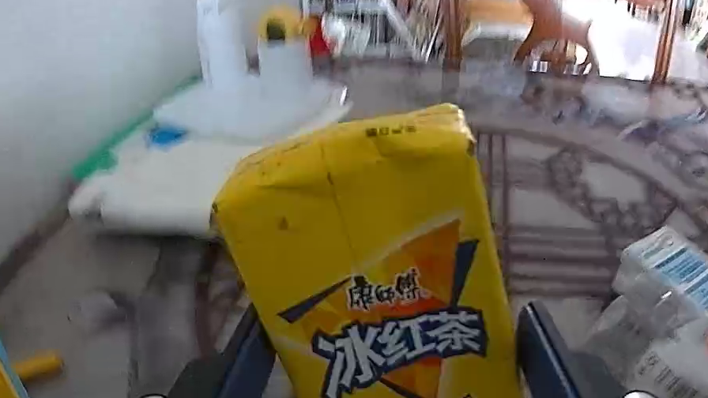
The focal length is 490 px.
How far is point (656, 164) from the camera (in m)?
0.468
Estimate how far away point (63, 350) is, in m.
0.274
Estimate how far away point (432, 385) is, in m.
0.103
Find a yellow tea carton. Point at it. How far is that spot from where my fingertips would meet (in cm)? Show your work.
Where the fingertips would meet: at (397, 314), depth ≈ 13.1 cm
Yellow tea carton: at (378, 316), depth ≈ 9.6 cm
Forward = object depth − fingertip depth = 9.6 − 13.1 = -3.5 cm
Right of the fingertips ≈ -0.4 cm
Down from the fingertips ≈ -0.9 cm
Distance = √(forward² + right² + down²) = √((-3.5)² + (-0.4)² + (-0.9)²) = 3.6 cm
